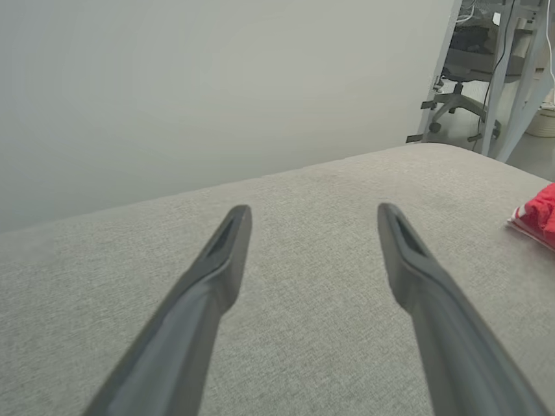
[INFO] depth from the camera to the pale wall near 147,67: 449mm
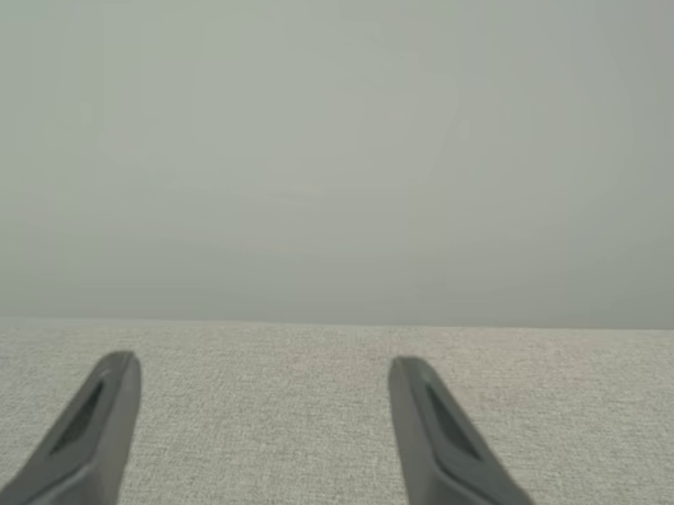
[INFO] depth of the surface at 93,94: 564mm
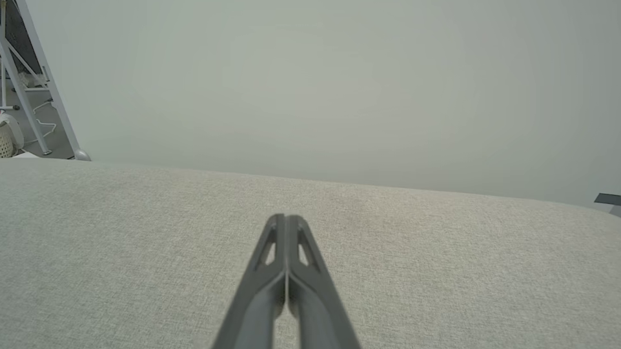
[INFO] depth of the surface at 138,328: 205mm
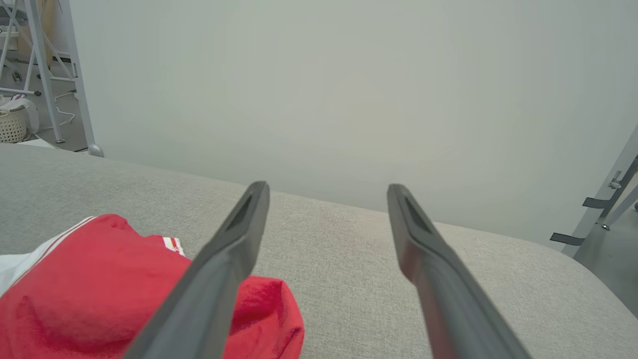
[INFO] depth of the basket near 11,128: 1074mm
